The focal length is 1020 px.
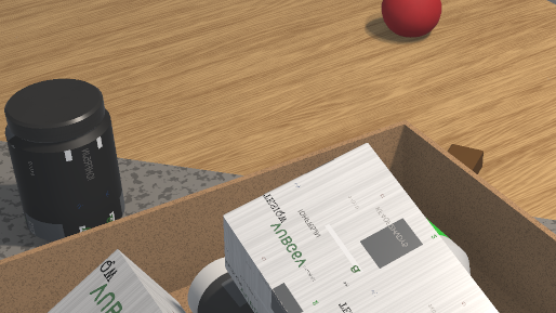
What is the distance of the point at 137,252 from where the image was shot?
683mm

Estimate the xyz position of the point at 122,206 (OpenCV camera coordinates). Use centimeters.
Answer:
(-11.8, 3.8, 78.7)

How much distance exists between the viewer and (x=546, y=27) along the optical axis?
3.409 ft

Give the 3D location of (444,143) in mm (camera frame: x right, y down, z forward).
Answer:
(142, -11, 865)

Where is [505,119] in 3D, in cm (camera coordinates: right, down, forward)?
(20.1, -3.3, 89.3)

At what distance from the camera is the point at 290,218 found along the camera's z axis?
57.4 cm

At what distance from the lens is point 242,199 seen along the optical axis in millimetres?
707

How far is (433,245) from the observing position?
22.30 inches

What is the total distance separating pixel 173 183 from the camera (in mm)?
832

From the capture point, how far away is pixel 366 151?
1.968 feet

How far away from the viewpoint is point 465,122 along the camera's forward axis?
89.1 centimetres

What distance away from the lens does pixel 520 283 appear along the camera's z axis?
0.676 metres
